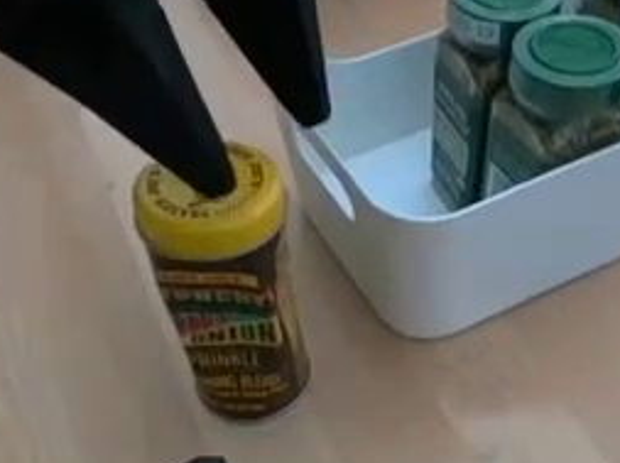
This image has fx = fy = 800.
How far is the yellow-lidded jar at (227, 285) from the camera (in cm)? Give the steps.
Actual size ≈ 4.3 cm
Edges: (165, 303), (288, 269)
Size in pixels = sqrt((288 - 165)^2 + (303 - 269)^2) = 128 px
Distance = focal length * actual size / size in pixels = 800 * 4.3 / 128 = 26.9 cm
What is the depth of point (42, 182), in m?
0.421
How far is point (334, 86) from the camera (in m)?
0.380
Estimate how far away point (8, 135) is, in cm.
44.7
